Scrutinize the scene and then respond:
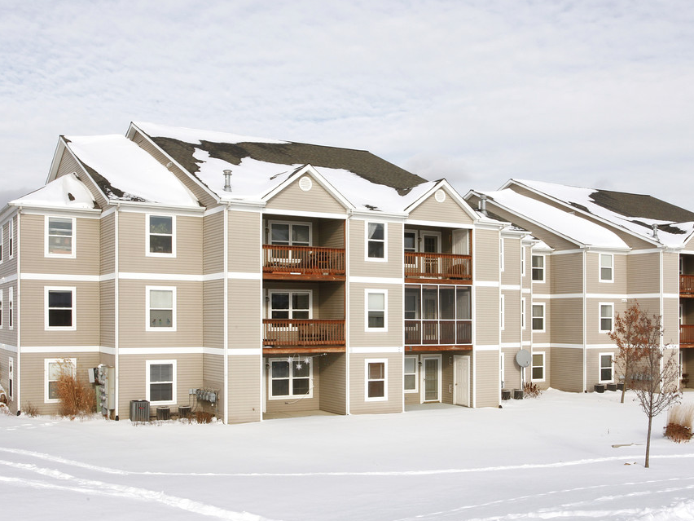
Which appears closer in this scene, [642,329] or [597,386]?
[642,329]

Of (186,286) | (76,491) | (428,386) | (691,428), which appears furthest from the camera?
(428,386)

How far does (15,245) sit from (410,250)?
1514 cm

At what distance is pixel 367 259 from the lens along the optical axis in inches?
1193

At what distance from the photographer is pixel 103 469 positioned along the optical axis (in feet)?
58.8

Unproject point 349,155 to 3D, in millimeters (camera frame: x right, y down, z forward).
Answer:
(155, -5191, 39216)

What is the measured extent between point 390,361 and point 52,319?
1228 cm

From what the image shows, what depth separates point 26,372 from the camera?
90.8 feet

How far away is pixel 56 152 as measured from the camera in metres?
33.6

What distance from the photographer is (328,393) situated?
3068 cm

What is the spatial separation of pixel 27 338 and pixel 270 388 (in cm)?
872

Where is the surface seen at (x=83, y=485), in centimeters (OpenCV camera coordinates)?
(-514, 440, 1586)

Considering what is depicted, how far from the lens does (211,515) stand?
44.1ft

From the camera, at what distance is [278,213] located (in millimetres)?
28457

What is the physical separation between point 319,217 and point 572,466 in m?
13.7

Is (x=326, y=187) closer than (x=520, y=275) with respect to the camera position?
Yes

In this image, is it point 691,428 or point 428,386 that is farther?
point 428,386

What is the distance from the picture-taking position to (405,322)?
103 ft

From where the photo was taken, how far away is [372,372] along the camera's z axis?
30281mm

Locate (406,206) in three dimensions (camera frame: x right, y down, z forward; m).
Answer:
(2.38, -2.13, 31.29)

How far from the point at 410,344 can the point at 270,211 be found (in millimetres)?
7931

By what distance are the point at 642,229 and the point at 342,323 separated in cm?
2095

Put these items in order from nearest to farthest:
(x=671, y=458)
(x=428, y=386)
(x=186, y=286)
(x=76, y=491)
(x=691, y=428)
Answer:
(x=76, y=491)
(x=671, y=458)
(x=691, y=428)
(x=186, y=286)
(x=428, y=386)
